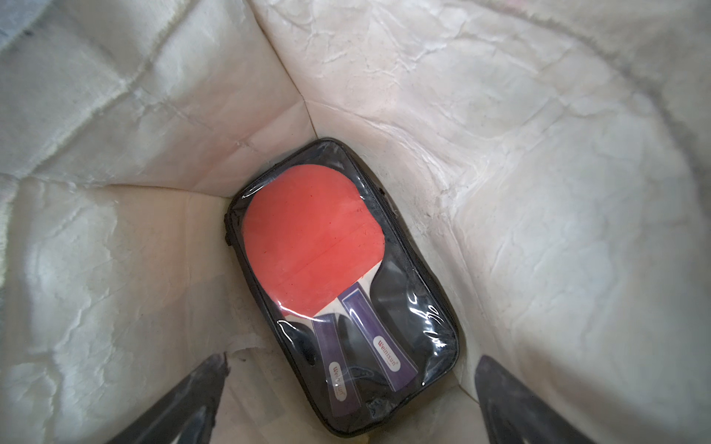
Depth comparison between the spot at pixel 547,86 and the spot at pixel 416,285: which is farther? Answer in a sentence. I think the spot at pixel 416,285.
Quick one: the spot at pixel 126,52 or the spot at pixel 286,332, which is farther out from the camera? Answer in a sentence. I think the spot at pixel 286,332.
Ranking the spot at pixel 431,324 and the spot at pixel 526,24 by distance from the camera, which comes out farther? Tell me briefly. Farther: the spot at pixel 431,324
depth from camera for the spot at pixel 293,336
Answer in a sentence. The camera is 274 millimetres from the spot at pixel 293,336.
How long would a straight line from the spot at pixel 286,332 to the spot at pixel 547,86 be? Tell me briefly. Estimated: 281 millimetres.
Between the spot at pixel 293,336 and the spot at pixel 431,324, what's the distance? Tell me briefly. Just about 147 millimetres.
